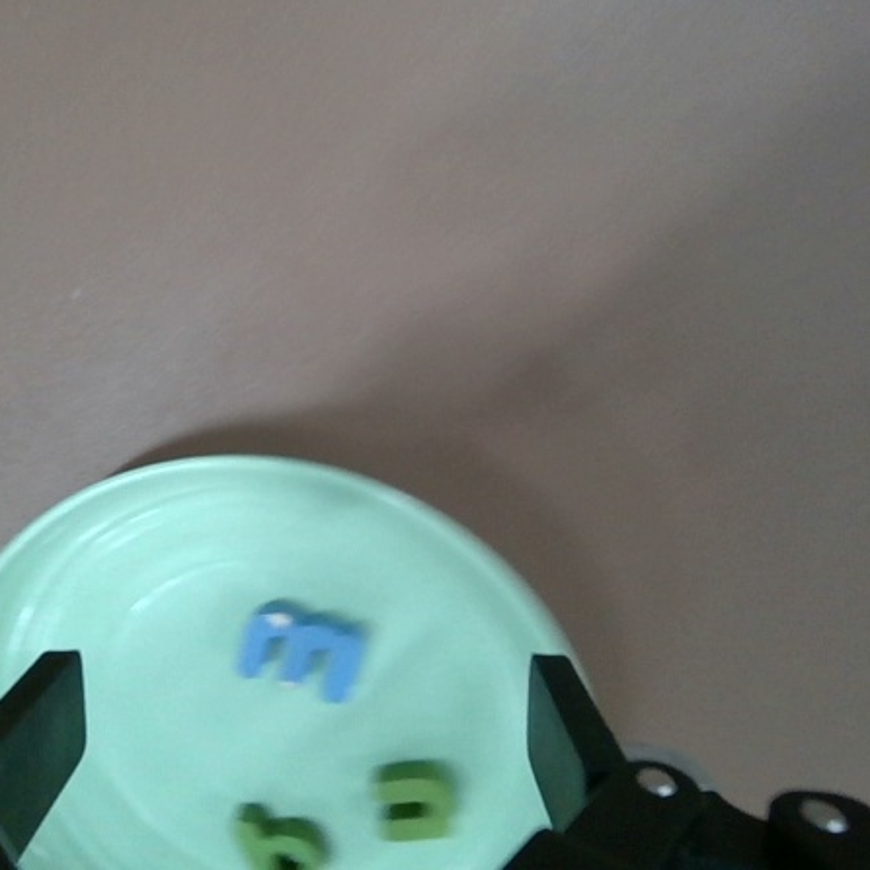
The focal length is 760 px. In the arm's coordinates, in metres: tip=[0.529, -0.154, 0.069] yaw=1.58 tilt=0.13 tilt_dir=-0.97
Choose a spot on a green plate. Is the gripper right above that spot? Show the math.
Green plate: at (36, 607)
Going straight down, the gripper lands at: (343, 576)
Gap right in the image ≈ -0.098 m
Gap up in the image ≈ -0.011 m
Image right, in the arm's axes = (cos(yaw), sin(yaw)) = (cos(1.58), sin(1.58)) = (-0.009, 1.000)
Image up, in the arm's axes = (-sin(yaw), cos(yaw)) = (-1.000, -0.009)
Move = gap right × image right + gap up × image up = -0.098 × (-0.009, 1.000) + (-0.011) × (-1.000, -0.009) = (0.012, -0.098) m
Goal = tip + move = (0.529, -0.154) + (0.012, -0.098) = (0.541, -0.252) m
Length of the move = √(0.012² + (-0.098)²) = 0.099 m
Lined up (within 0.02 m)? 0.099 ≥ 0.02, so no
